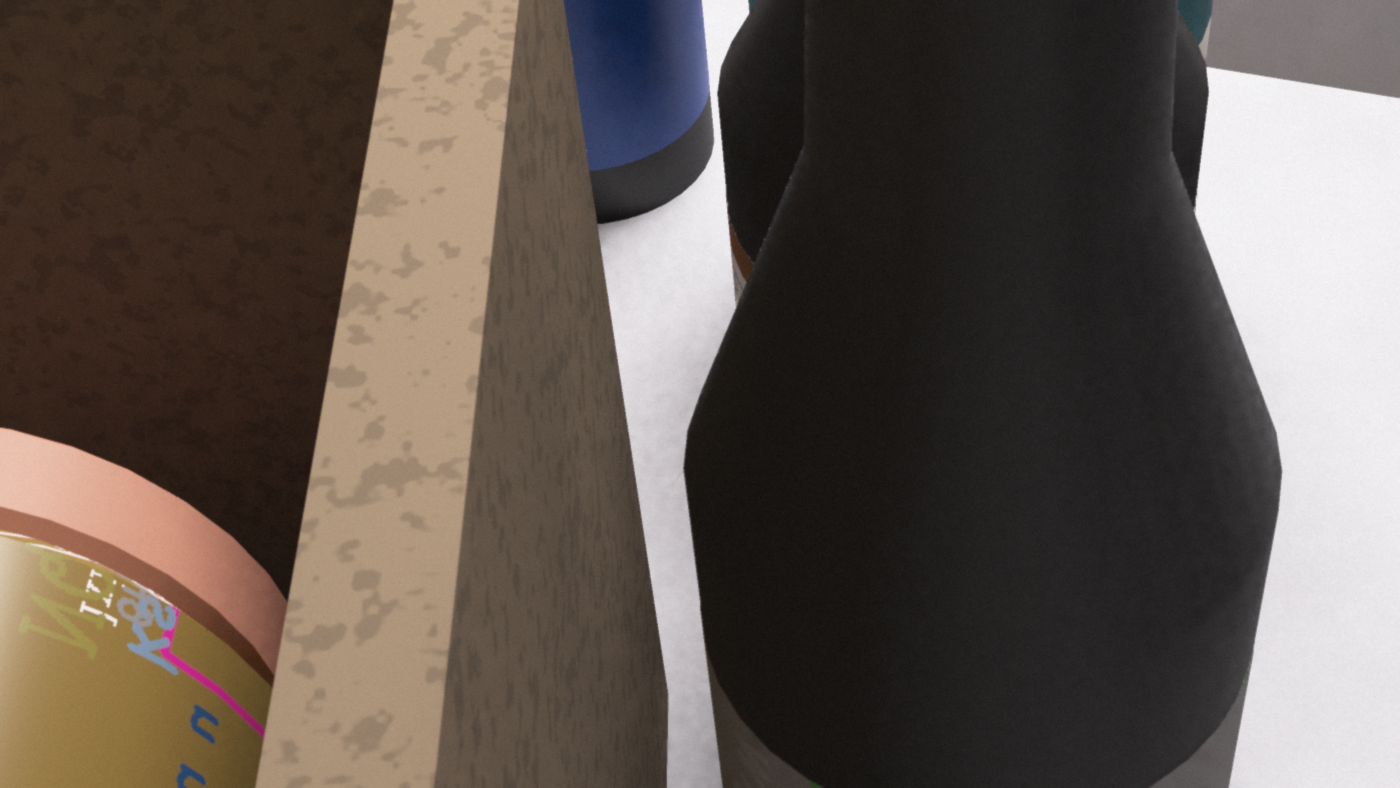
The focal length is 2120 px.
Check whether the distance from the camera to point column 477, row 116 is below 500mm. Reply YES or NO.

YES

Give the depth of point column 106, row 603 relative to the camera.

223mm

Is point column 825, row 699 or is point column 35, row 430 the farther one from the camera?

point column 35, row 430

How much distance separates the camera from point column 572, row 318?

254mm

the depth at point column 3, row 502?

230mm

